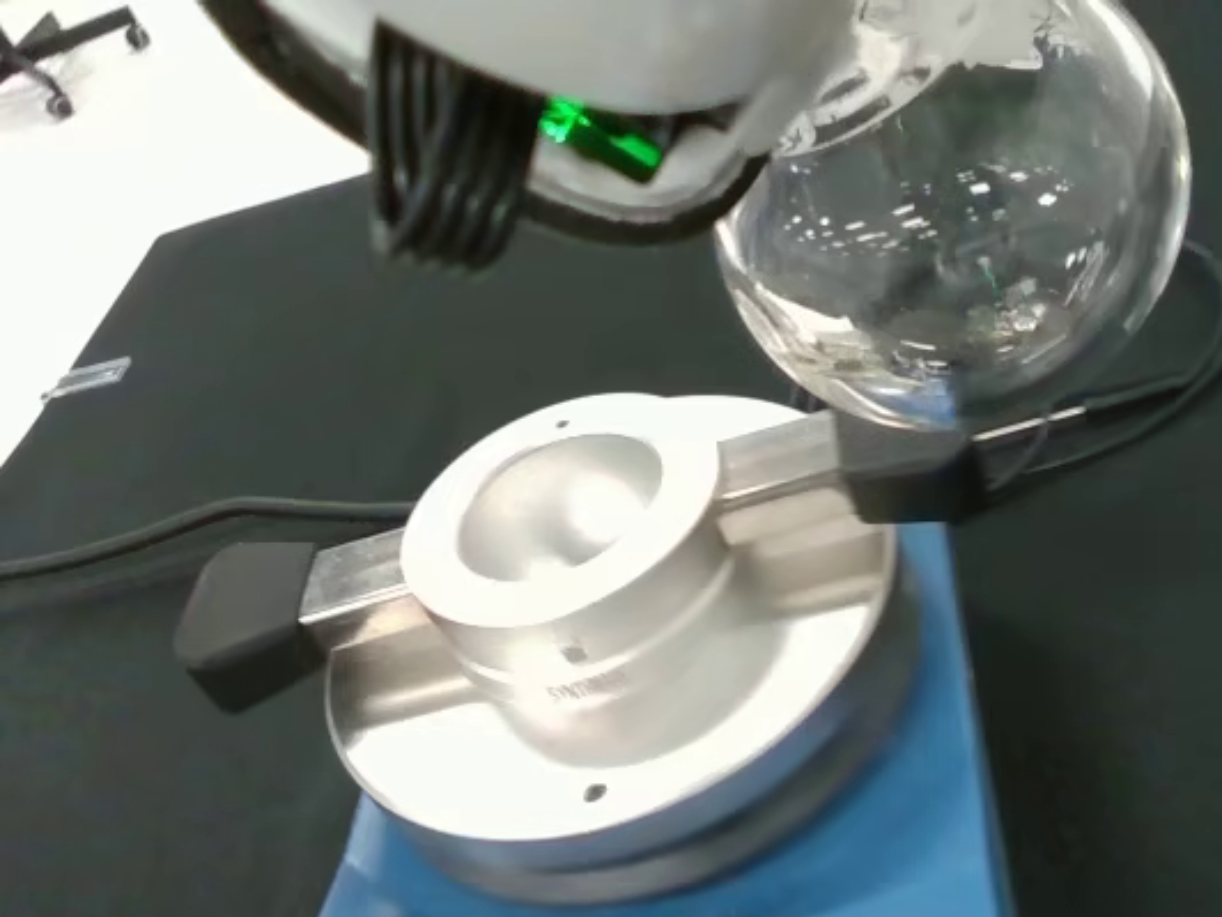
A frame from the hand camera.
For a two-finger grasp, how wide is the black handle at (242, 642) (centimetres)? 2.9 cm
From this vantage point, how far off is the black handle at (242, 642) (centimetres)? 32.4 cm
